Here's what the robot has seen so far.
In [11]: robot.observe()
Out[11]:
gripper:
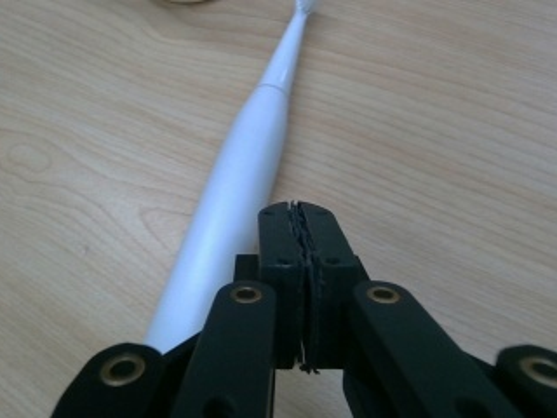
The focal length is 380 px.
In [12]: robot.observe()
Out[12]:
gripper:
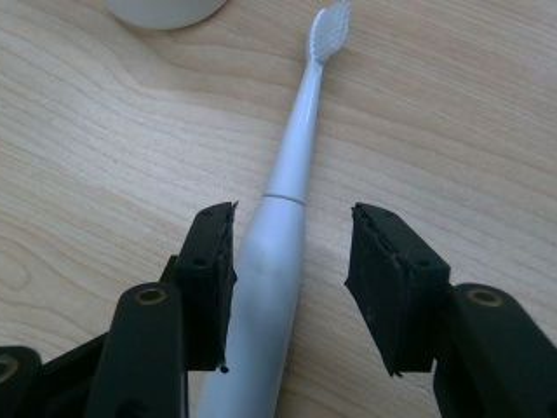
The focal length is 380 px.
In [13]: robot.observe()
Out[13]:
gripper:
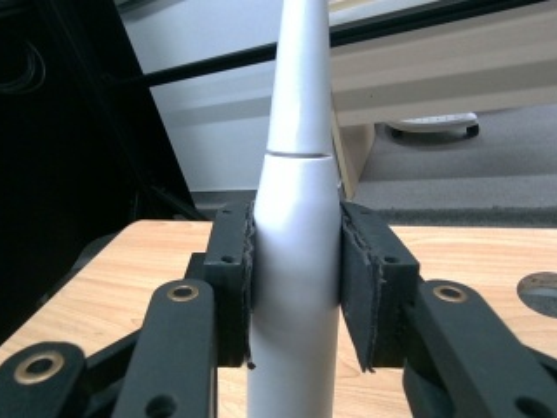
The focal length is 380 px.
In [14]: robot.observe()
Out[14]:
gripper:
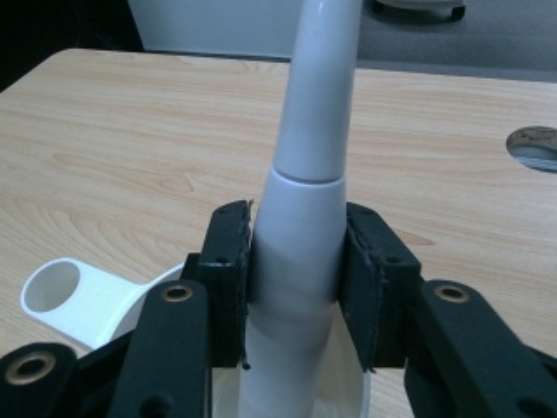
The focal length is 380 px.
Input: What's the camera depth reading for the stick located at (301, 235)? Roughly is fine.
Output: 8 centimeters
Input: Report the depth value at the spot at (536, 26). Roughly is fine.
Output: 145 centimeters
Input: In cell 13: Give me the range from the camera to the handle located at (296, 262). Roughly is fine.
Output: 9 centimeters
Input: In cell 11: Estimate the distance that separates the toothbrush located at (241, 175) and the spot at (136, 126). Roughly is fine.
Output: 7 centimeters
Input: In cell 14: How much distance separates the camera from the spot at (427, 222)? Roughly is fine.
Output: 24 centimeters
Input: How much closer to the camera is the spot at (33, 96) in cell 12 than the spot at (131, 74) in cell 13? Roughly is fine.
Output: 118 centimeters
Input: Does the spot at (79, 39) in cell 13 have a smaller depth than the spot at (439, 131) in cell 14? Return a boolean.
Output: false
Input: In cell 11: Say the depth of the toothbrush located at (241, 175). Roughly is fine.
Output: 14 centimeters
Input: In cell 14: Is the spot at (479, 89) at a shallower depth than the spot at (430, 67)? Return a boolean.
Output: true
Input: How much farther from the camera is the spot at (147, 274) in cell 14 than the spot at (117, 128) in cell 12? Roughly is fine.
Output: 8 centimeters
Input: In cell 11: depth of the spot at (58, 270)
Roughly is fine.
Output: 15 centimeters
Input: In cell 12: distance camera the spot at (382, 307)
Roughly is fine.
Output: 8 centimeters
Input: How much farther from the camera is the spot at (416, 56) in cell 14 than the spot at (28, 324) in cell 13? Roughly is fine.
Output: 96 centimeters
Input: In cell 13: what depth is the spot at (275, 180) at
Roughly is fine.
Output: 9 centimeters
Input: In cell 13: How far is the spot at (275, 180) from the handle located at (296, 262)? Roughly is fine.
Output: 2 centimeters
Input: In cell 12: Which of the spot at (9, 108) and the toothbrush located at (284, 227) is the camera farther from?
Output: the spot at (9, 108)
